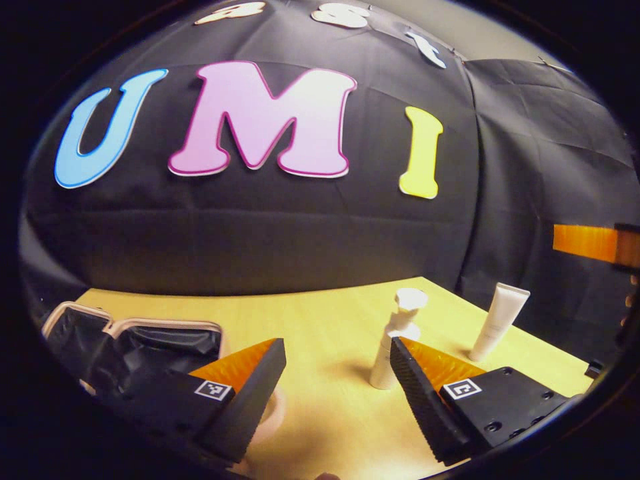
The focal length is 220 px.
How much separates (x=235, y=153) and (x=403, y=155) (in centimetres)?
41.2

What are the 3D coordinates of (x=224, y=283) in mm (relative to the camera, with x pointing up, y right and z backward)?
(-107, -214, -432)

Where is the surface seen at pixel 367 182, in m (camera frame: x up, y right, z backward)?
(0.157, 0.112, -0.483)

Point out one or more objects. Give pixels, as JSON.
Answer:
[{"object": "open suitcase", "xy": [131, 341]}, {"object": "pump bottle", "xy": [383, 365]}]

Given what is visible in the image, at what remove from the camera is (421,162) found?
0.52m

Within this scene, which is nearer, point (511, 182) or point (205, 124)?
point (205, 124)

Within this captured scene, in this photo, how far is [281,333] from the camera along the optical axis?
0.40 metres

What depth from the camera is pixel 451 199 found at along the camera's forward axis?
1.947 ft

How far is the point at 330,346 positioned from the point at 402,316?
23.4 centimetres

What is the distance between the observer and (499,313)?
0.24 meters

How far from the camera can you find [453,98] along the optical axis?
1.689ft

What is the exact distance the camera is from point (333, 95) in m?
0.39

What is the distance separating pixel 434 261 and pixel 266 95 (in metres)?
0.73

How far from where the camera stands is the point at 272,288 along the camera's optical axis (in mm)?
479

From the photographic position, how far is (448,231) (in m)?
0.62

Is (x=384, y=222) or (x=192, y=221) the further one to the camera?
(x=384, y=222)

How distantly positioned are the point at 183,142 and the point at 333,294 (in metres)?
0.55
